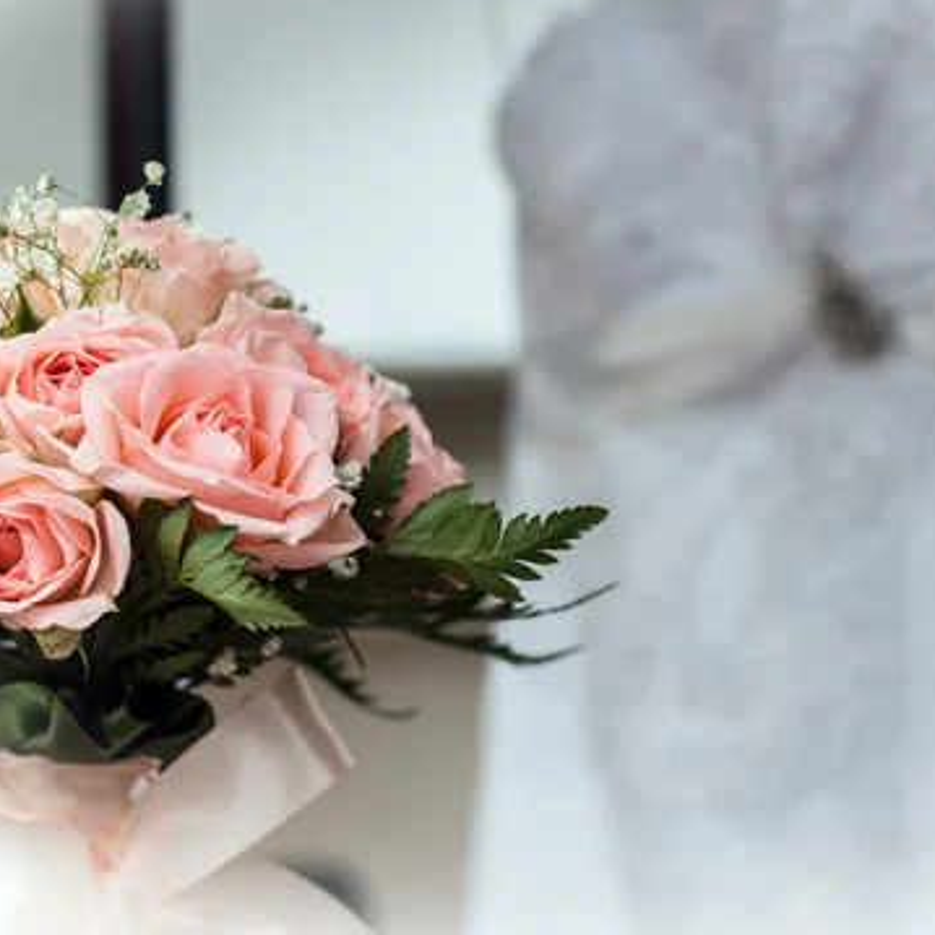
Longest visible extent of the pale pink rose near (x=225, y=449), in cm? Return JSON.
Answer: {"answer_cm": 9.1}
Estimate the distance that separates the pale pink rose near (x=225, y=449) and the ribbon bow near (x=839, y=308). (Unit: cm) Return JSON.
Answer: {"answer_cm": 81.3}
distance from camera to the ribbon bow near (x=839, y=308), in cm? Return JSON.
Answer: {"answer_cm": 147.9}
